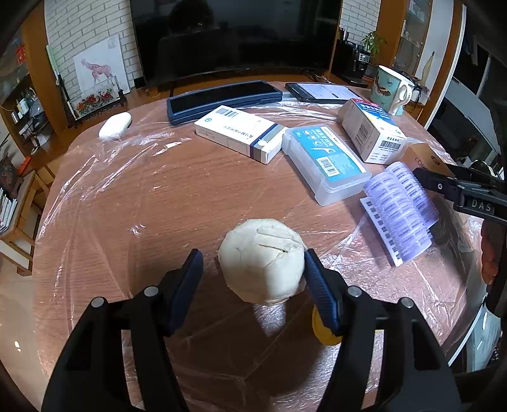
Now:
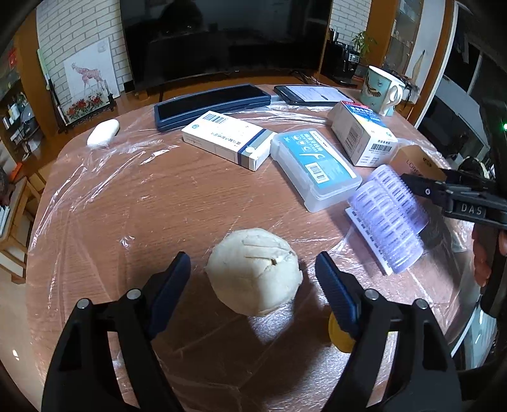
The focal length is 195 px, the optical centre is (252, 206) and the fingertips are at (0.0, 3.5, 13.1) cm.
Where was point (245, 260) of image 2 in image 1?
[257, 247]
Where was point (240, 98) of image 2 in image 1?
[252, 94]
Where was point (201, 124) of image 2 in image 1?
[214, 117]
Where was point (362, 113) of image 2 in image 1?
[371, 111]
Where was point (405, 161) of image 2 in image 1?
[413, 158]
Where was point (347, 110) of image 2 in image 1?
[358, 107]
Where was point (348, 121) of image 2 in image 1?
[358, 118]
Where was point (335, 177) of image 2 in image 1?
[345, 172]
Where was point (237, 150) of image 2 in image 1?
[250, 143]
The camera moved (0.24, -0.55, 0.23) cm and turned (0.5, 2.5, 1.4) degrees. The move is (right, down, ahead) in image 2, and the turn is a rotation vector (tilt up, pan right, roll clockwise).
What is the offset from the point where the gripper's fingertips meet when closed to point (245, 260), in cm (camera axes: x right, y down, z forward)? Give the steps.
Same point in image 1: (257, 247)
Lens distortion: too large to triangulate
Depth ≈ 10.8 cm
Right of the camera = (x − centre x) × depth / focal length = (245 − 252) × 10.8 / 195 = -0.4 cm
Down from the camera = (y − centre y) × depth / focal length = (260 − 206) × 10.8 / 195 = 3.0 cm
Offset = (right, down, depth) − fingertips = (-0.4, 3.0, 10.8) − (0.0, 3.5, 13.1) = (-0.4, -0.5, -2.3) cm
Between the fingers? maybe
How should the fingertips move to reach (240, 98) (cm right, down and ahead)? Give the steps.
Same point in image 1: (252, 94)
Lens distortion: too large to triangulate
Depth ≈ 22.6 cm
Right of the camera ≈ -1.4 cm
Down from the camera ≈ -14.1 cm
Offset = (right, down, depth) − fingertips = (-1.4, -14.1, 22.6) − (0.0, 3.5, 13.1) = (-1.4, -17.6, 9.5) cm
Between the fingers? no
